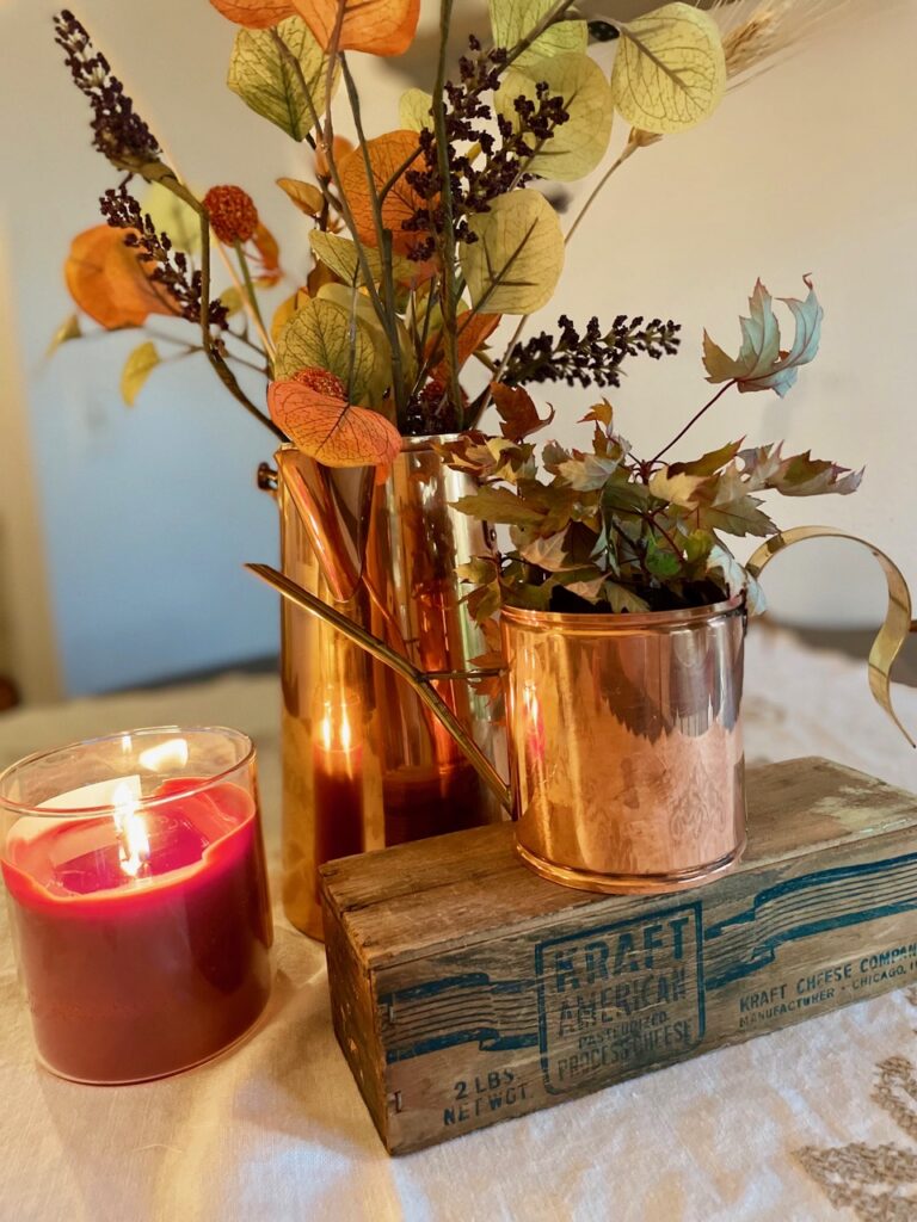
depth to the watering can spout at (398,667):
59.5 centimetres
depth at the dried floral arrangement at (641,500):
55.9 centimetres
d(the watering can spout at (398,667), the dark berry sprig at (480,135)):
25.4 centimetres
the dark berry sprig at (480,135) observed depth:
57.6 centimetres
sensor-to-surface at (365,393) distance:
61.9 centimetres
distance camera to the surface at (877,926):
62.1 centimetres
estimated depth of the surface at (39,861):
59.4 centimetres
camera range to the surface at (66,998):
57.8 centimetres
